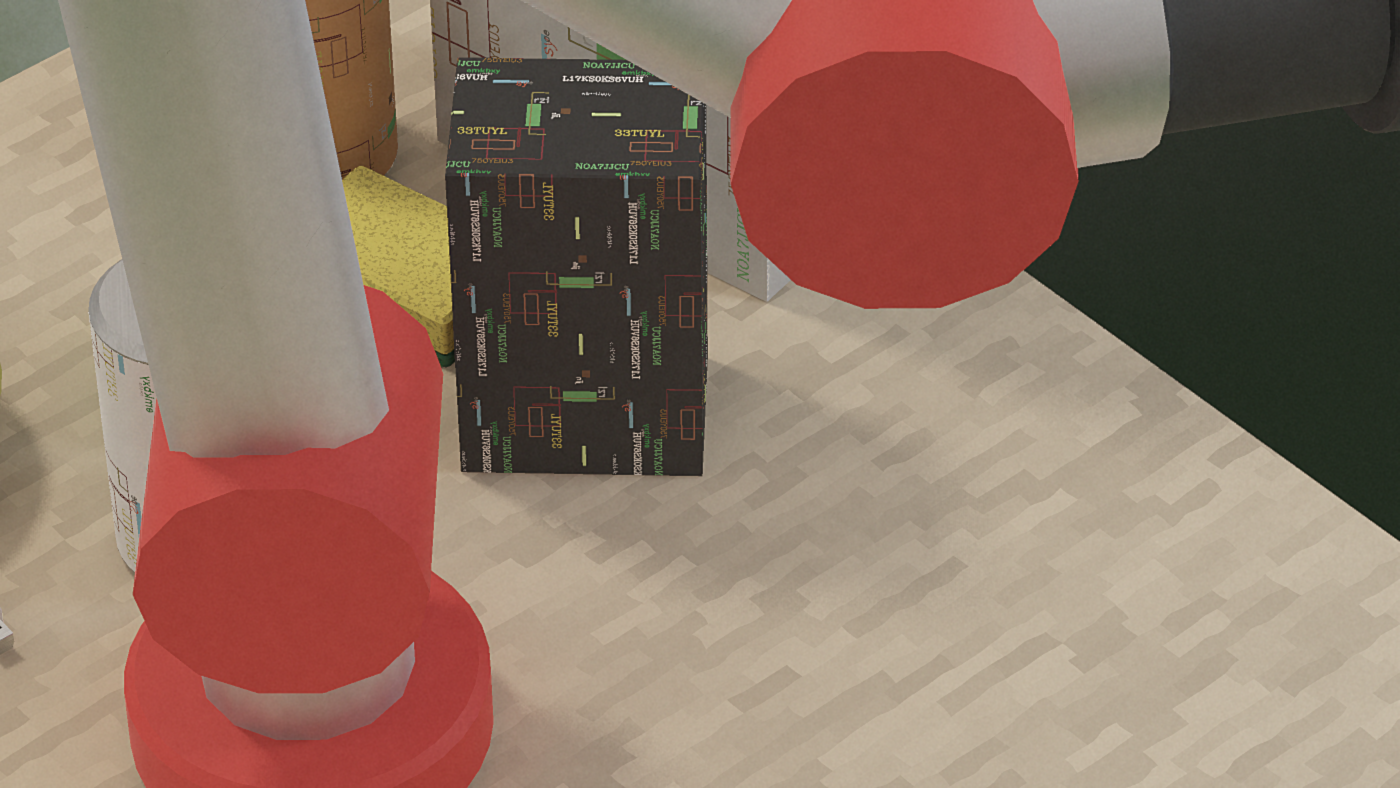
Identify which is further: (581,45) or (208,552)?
(581,45)

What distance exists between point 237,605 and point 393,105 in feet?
1.233

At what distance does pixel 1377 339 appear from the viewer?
221.6 centimetres

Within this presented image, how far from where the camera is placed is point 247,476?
1.632 meters

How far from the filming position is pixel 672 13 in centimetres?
143.1

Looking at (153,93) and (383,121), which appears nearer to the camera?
(153,93)

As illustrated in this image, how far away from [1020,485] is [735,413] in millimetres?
114

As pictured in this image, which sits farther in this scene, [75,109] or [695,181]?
[75,109]

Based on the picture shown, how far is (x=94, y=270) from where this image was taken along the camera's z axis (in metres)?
1.965

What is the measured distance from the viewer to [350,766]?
1724 millimetres

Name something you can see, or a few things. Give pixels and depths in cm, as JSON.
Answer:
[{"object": "box", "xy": [577, 268], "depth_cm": 180.7}]

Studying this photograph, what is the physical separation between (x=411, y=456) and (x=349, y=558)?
4.5cm

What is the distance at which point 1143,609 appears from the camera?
5.990 ft

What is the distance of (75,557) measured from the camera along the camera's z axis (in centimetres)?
184.8

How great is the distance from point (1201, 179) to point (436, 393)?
2.083 ft

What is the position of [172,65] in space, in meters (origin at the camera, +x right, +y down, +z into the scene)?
(-0.161, -0.100, 1.527)

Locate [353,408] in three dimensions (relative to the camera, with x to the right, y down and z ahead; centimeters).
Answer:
(-11.4, 0.5, 164.7)

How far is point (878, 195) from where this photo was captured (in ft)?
4.681
